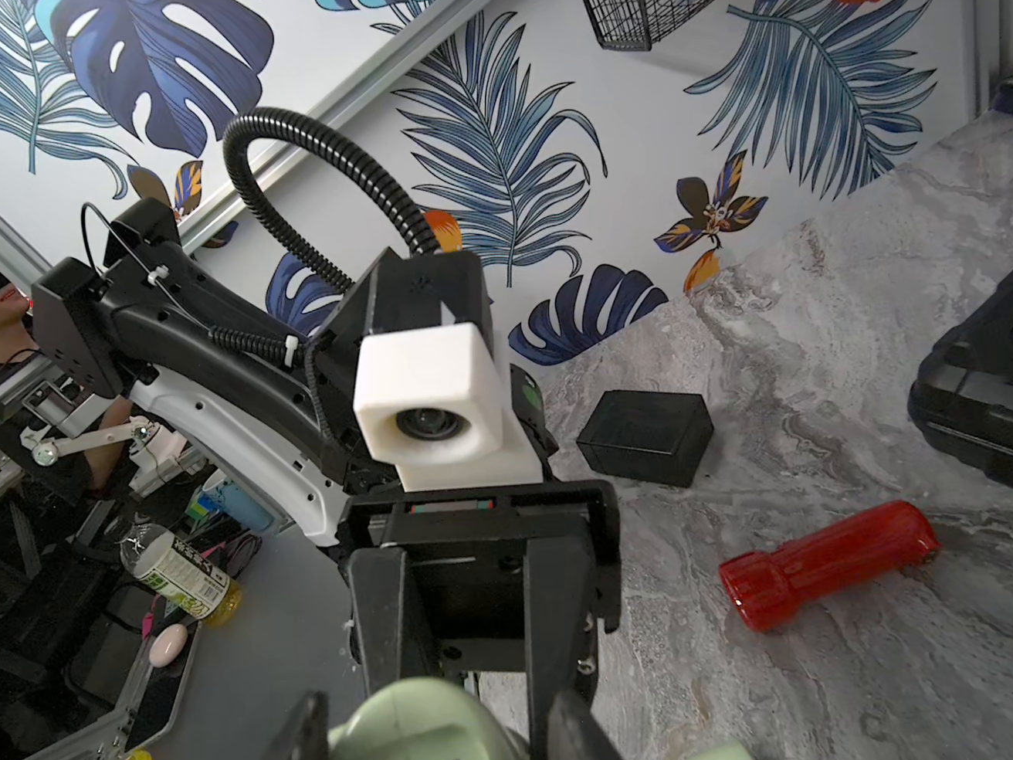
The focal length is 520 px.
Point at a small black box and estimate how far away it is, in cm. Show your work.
Position in the image: (648, 432)
Opposite edges: (638, 479), (652, 392)
Size in the image = √((652 − 638)² + (479 − 392)²) = 88 px
True size ≈ 8.1 cm
Depth = focal length × true size / size in the image = 520 × 8.1 / 88 = 47.9 cm
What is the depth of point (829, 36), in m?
0.579
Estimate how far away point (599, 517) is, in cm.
17.9
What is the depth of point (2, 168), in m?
0.590
